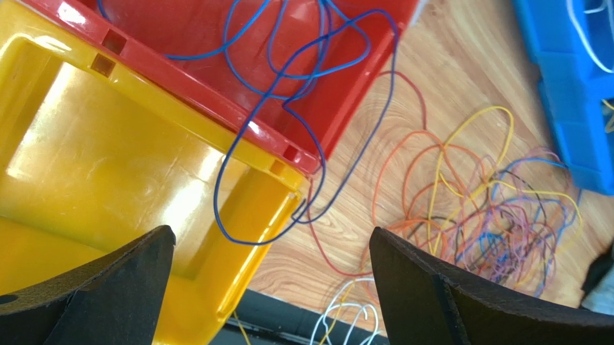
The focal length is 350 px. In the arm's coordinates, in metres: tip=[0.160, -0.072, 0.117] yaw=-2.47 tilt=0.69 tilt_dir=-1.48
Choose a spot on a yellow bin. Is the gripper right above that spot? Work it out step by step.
Yellow bin: pixel (71, 161)
Spot straight below the gripper: (207, 173)
Error right in the picture ≈ -0.081 m
Error up in the picture ≈ 0.016 m
Picture right, in the arm's axes = (cos(yaw), sin(yaw)) = (cos(-2.47), sin(-2.47)) = (-0.783, -0.622)
Picture up, in the arm's axes = (-sin(yaw), cos(yaw)) = (0.622, -0.783)
Move = error right × picture right + error up × picture up = -0.081 × (-0.783, -0.622) + 0.016 × (0.622, -0.783) = (0.073, 0.038) m
Goal = tip + move = (0.160, -0.072) + (0.073, 0.038) = (0.233, -0.034) m
Length of the move = √(0.073² + 0.038²) = 0.082 m
Lined up (within 0.02 m)? 0.082 ≥ 0.02, so no
